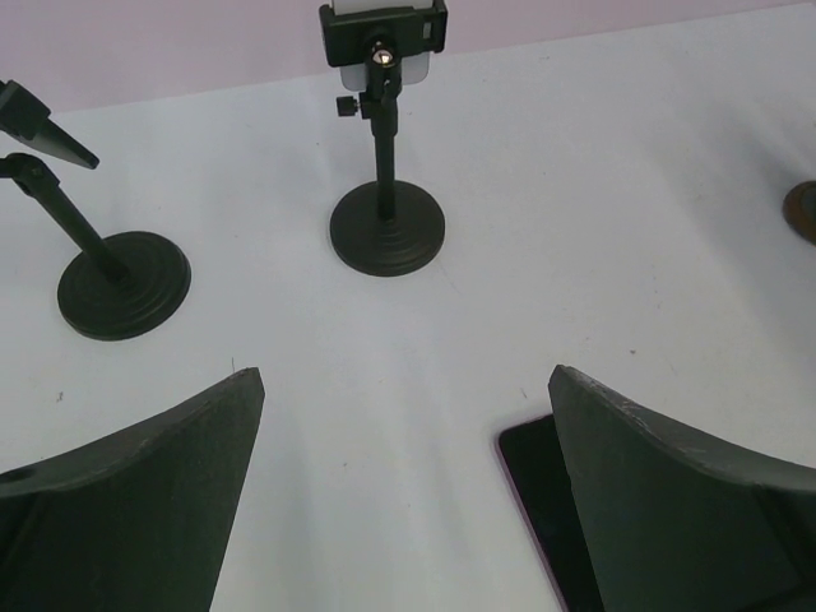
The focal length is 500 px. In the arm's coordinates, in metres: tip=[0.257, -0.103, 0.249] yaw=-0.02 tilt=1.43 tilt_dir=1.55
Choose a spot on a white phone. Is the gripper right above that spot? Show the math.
White phone: pixel (415, 66)
Where the gripper would land: (412, 510)
Error right in the picture ≈ 0.005 m
Error up in the picture ≈ 0.293 m
Picture right, in the arm's axes = (cos(yaw), sin(yaw)) = (cos(-0.02), sin(-0.02)) = (1.000, -0.020)
Picture up, in the arm's axes = (-sin(yaw), cos(yaw)) = (0.020, 1.000)
Move = error right × picture right + error up × picture up = 0.005 × (1.000, -0.020) + 0.293 × (0.020, 1.000) = (0.011, 0.293) m
Target = tip + move = (0.257, -0.103) + (0.011, 0.293) = (0.268, 0.190) m
Distance to move = √(0.011² + 0.293²) = 0.293 m
Lined up (within 0.02 m)? 0.293 ≥ 0.02, so no
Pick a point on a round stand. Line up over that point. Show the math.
Round stand: pixel (103, 309)
Where the gripper would land: (412, 510)
Error right in the picture ≈ -0.264 m
Error up in the picture ≈ 0.162 m
Picture right, in the arm's axes = (cos(yaw), sin(yaw)) = (cos(-0.02), sin(-0.02)) = (1.000, -0.020)
Picture up, in the arm's axes = (-sin(yaw), cos(yaw)) = (0.020, 1.000)
Move = error right × picture right + error up × picture up = -0.264 × (1.000, -0.020) + 0.162 × (0.020, 1.000) = (-0.261, 0.167) m
Target = tip + move = (0.257, -0.103) + (-0.261, 0.167) = (-0.004, 0.064) m
Distance to move = √((-0.261)² + 0.167²) = 0.310 m
Already lined up (within 0.02 m)? 0.310 ≥ 0.02, so no
